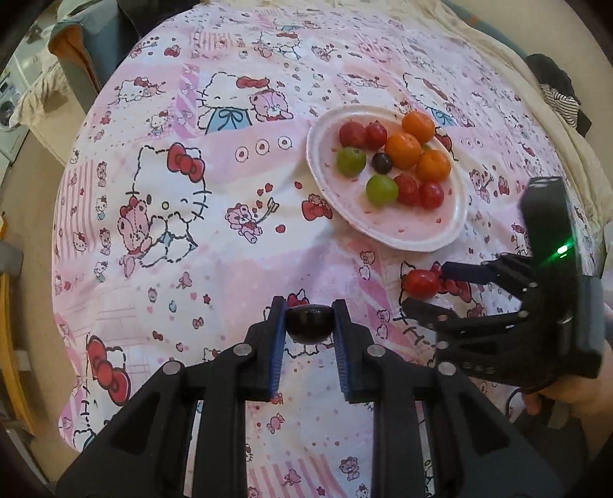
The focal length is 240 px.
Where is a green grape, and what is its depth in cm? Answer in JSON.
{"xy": [382, 189], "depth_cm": 21.6}
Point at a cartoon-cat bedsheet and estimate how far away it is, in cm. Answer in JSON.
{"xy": [192, 213], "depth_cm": 19.5}
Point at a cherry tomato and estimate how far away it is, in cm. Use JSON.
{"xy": [420, 284], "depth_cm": 19.4}
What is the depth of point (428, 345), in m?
0.173
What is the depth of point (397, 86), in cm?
29.2
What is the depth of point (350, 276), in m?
0.201
